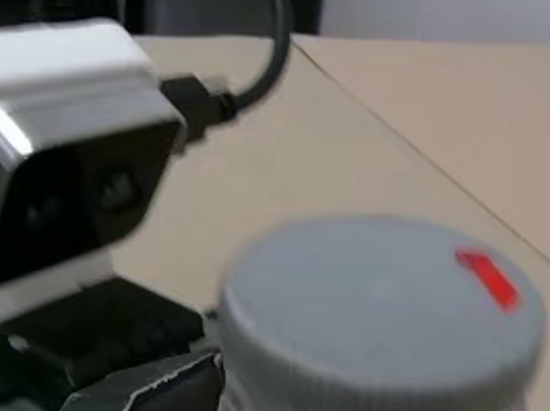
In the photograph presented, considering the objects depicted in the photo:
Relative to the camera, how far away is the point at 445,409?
10.3 cm

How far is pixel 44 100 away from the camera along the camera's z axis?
0.158 m

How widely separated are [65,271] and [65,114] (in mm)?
42

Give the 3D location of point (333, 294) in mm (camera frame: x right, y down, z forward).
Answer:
(9, 13, 119)

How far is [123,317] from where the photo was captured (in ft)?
0.608

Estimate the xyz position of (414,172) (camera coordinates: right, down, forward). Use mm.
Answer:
(93, -22, 541)

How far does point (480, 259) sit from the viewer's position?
0.429ft

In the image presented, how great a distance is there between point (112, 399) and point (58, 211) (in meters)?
0.094

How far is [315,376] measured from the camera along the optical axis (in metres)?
0.104

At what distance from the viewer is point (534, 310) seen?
11.8cm

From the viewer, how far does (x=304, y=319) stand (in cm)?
11.3

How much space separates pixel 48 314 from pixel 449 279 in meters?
0.097

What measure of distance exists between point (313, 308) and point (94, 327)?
0.260 feet

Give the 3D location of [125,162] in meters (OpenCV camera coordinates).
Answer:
(-0.029, -0.008, 0.170)

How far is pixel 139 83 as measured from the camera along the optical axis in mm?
175

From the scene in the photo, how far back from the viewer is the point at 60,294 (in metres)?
0.191
